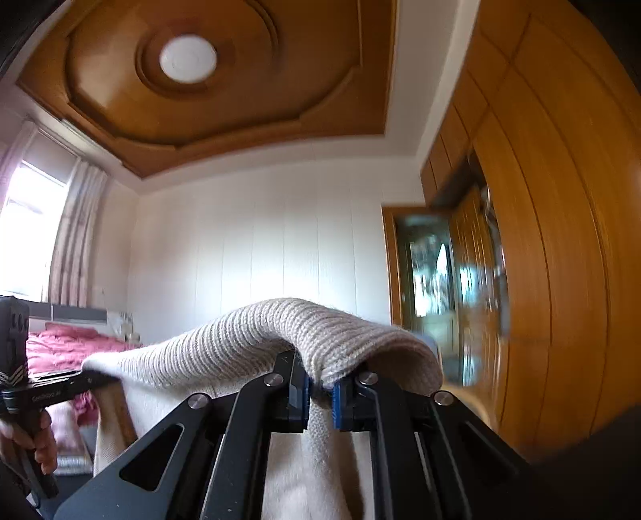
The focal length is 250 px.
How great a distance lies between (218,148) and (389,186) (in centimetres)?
221.1

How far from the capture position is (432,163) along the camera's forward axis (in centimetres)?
224.4

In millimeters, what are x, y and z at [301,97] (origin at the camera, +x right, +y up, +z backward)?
(-125, 1722, -2074)

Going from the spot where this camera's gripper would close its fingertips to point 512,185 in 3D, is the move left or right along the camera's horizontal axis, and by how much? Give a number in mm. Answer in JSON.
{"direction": "right", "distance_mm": 1115}

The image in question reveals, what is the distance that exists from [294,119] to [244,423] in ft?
9.44

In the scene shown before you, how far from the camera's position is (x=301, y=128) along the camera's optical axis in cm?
249.8

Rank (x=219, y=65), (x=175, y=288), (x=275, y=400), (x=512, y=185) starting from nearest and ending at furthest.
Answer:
(x=275, y=400) < (x=512, y=185) < (x=219, y=65) < (x=175, y=288)

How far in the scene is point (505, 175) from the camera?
103.8 cm

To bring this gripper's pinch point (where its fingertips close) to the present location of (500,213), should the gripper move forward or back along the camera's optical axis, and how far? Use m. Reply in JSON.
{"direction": "forward", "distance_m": 1.030}

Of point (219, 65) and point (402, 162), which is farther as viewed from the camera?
point (402, 162)

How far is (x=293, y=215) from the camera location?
2887mm

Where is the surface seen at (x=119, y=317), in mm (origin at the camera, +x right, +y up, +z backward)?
(-2811, -736, -2680)

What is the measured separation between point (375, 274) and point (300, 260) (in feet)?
2.80

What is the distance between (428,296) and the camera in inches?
103.24

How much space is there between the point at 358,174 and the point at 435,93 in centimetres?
140.8

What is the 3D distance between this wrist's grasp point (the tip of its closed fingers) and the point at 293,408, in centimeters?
5.7

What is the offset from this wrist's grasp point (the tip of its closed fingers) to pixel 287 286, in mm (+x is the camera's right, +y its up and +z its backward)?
(-298, -187, -2599)

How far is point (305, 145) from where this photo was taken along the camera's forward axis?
2.74 meters

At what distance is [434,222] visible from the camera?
268.0 centimetres

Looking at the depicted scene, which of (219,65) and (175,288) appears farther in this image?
(175,288)

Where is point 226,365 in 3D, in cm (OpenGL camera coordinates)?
(-4.4, -5.0, -11.2)

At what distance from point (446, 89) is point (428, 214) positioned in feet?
4.89

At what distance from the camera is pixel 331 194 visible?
2865 mm

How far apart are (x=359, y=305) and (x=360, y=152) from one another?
6.157 feet

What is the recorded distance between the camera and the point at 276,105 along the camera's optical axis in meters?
2.17

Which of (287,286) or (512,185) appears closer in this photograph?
(512,185)

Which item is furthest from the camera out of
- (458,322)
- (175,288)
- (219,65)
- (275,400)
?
(175,288)
